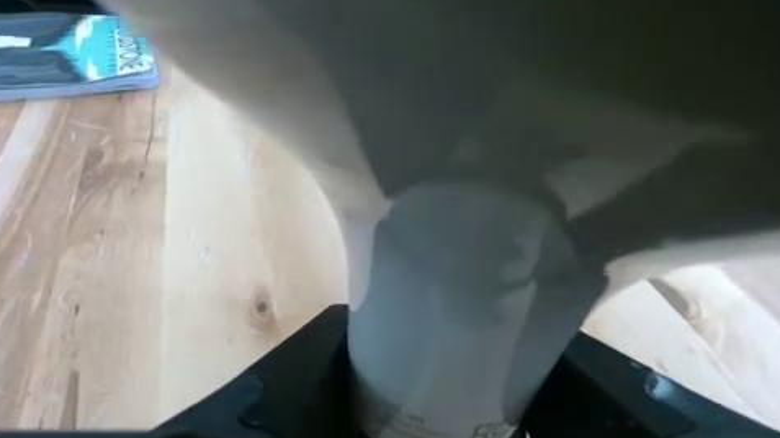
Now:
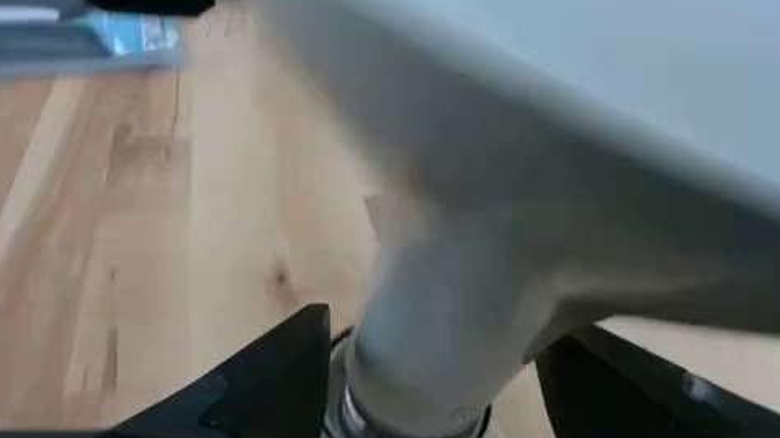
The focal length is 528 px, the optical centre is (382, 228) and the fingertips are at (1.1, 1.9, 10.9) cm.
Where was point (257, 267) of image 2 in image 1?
[237, 296]
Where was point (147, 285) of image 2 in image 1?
[114, 322]
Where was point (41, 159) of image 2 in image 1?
[4, 188]
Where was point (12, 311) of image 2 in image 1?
out of view
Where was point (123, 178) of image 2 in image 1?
[91, 206]
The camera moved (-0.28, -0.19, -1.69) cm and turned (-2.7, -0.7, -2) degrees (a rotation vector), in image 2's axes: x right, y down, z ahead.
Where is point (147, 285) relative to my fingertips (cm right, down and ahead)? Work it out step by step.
Same point in image 1: (114, 322)
Lens distortion: small
Without the rotation = (114, 322) rotated by (2.7, 0.7, 2) degrees = (121, 287)
Parallax in x = 121 - 147 = -26 px
Pixels from centre = 121 - 382 = -261 px
Depth = (focal length * move right - pixels from centre * move ahead) / parallax = (528 * (-0.28) - (-261) * (-1.69)) / (-26) = (-147.84 - 441.09) / (-26) = -588.93 / (-26) = 22.7 cm
Right of the camera = (x - centre x) * depth / focal length = (147 - 382) * 22.7 / 528 = -10.1 cm
Down from the camera = (y - centre y) * depth / focal length = (285 - 228) * 22.7 / 528 = 2.5 cm
Offset = (right, down, depth) - fingertips = (-10.1, 2.5, 22.7) - (1.1, 1.9, 10.9) = (-11.2, 0.6, 11.8) cm
Would the fingertips close on that exact spot? no
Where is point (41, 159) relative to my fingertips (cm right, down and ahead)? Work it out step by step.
Same point in image 1: (4, 188)
Lens distortion: small
Without the rotation = (4, 188) rotated by (2.7, 0.7, 2) degrees = (14, 150)
Parallax in x = 14 - 41 = -27 px
Pixels from centre = 14 - 382 = -368 px
Depth = (focal length * move right - pixels from centre * move ahead) / parallax = (528 * (-0.28) - (-368) * (-1.69)) / (-27) = (-147.84 - 621.92) / (-27) = -769.76 / (-27) = 28.5 cm
Right of the camera ~ -18.6 cm
Down from the camera ~ -3.8 cm
Offset = (right, down, depth) - fingertips = (-18.6, -3.8, 28.5) - (1.1, 1.9, 10.9) = (-19.7, -5.7, 17.6) cm
Would the fingertips close on that exact spot? no
